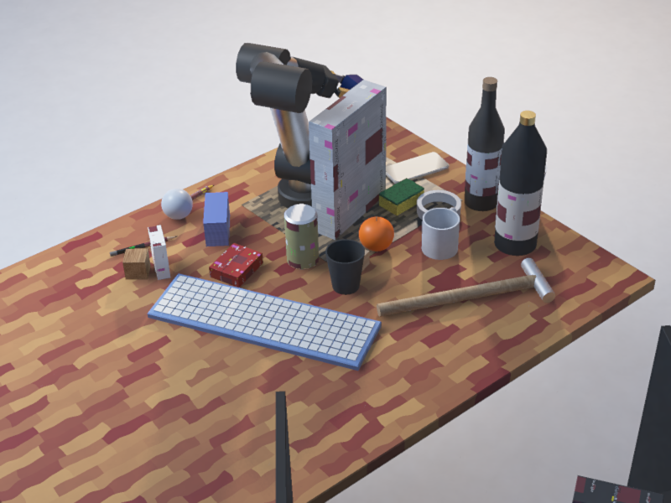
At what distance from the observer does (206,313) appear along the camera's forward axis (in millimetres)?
2142

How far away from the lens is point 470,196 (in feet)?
7.881

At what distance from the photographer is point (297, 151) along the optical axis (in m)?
2.322

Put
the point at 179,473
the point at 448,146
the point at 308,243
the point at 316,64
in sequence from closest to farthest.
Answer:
the point at 179,473 < the point at 308,243 < the point at 316,64 < the point at 448,146

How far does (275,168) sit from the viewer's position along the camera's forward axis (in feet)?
7.834

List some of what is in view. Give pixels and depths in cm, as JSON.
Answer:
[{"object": "hammer", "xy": [474, 292], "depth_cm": 216.9}, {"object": "keyboard", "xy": [267, 321], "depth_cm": 212.2}]

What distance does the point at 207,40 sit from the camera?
4.518m

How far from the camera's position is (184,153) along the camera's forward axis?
12.671 feet

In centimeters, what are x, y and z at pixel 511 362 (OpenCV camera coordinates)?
(32.2, 20.4, 204.4)

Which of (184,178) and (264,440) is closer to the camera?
(264,440)

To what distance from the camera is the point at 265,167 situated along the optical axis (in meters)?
2.566

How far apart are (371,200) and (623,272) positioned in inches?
21.78

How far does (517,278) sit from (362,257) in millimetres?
311

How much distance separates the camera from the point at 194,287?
2.206m

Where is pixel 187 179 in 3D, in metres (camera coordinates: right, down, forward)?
(-0.496, -0.240, 3.737)

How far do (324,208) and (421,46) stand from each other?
2.281 meters

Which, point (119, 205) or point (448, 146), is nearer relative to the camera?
point (119, 205)

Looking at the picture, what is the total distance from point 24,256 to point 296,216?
1.510 meters
